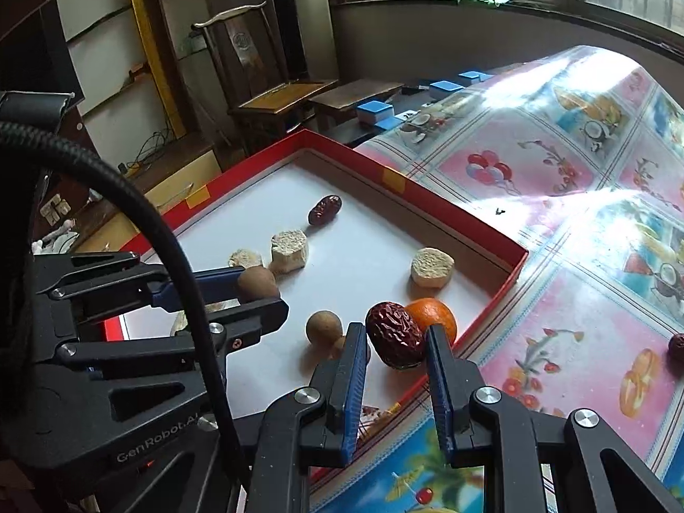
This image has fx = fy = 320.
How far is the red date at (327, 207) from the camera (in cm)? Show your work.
Real size ≈ 3.1 cm
Edges: (312, 225), (338, 196)
Size in pixels = sqrt((338 - 312)^2 + (225 - 196)^2) = 39 px
Distance from the camera = focal length * real size / size in pixels = 320 * 3.1 / 39 = 25.4 cm
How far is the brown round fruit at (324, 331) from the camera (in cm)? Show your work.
Real size ≈ 2.1 cm
Edges: (324, 310), (324, 347)
Size in pixels = 347 - 310 = 37 px
Distance from the camera = focal length * real size / size in pixels = 320 * 2.1 / 37 = 18.2 cm
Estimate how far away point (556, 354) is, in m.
0.177
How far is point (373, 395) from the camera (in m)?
0.169
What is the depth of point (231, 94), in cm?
136.1
